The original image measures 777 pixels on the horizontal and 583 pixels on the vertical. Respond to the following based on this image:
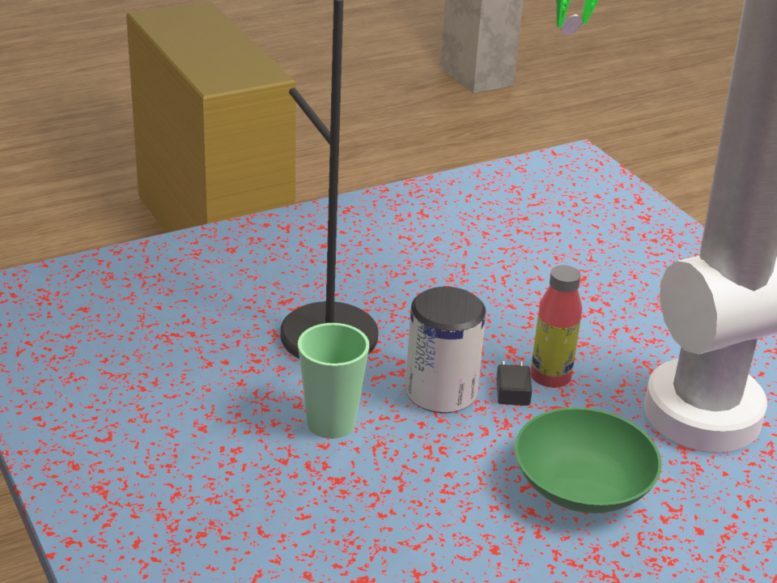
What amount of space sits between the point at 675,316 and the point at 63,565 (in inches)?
23.97

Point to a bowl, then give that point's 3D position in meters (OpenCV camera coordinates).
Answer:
[588,459], at (0.193, 0.163, 1.278)

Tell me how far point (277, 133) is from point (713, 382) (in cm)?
142.1

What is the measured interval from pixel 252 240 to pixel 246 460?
39.5cm

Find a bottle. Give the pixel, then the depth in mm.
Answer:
(558,329), 1333 mm

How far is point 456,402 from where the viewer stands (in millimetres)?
1322

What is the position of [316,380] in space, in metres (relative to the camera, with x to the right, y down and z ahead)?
(-0.068, 0.084, 1.246)

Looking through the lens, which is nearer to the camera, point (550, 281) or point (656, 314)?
point (550, 281)

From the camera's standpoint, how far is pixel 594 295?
1522 mm

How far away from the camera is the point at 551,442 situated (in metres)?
1.280

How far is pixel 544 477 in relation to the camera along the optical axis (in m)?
1.253

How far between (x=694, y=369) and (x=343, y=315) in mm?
384

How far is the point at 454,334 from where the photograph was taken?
1272 millimetres

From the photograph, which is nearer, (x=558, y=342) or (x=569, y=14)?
(x=558, y=342)

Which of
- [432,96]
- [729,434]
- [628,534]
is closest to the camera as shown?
[628,534]

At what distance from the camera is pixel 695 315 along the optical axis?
4.057 ft

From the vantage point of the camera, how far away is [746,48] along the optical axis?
1.116m

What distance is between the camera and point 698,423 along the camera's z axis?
4.213 ft

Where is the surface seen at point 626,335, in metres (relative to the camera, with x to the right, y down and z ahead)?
(0.263, 0.049, 1.459)
